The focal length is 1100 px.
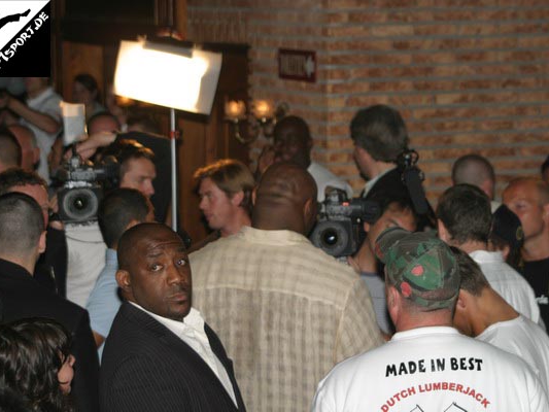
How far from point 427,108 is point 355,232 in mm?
3008

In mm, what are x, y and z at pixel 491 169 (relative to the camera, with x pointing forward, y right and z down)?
(7346, 1448, -244)

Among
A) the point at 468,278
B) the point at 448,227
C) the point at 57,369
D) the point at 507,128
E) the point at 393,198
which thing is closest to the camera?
the point at 57,369

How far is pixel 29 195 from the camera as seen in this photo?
5.32m

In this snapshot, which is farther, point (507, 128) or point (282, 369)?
point (507, 128)

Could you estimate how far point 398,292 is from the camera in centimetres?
339

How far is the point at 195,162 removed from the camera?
33.7ft

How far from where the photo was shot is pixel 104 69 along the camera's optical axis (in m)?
12.7

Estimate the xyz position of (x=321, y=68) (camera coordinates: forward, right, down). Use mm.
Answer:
(8154, 350, -1016)

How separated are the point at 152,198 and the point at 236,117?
2.23 metres

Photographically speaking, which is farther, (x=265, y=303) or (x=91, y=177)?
(x=91, y=177)

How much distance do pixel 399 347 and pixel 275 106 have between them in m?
5.79

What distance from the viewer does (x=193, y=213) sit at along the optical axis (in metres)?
10.3

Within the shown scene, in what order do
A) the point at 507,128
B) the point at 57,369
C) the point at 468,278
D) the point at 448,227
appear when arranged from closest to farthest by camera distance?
the point at 57,369 < the point at 468,278 < the point at 448,227 < the point at 507,128

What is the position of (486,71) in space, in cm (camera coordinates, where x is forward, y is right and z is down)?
(847, 163, -103)

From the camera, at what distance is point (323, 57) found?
813 centimetres

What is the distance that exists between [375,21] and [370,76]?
412mm

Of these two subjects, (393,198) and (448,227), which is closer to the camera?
(448,227)

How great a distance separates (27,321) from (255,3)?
20.1 feet

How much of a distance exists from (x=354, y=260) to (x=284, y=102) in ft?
11.0

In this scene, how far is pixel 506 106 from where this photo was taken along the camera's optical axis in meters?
8.54

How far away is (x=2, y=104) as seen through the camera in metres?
10.7

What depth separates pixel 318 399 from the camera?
3380 millimetres
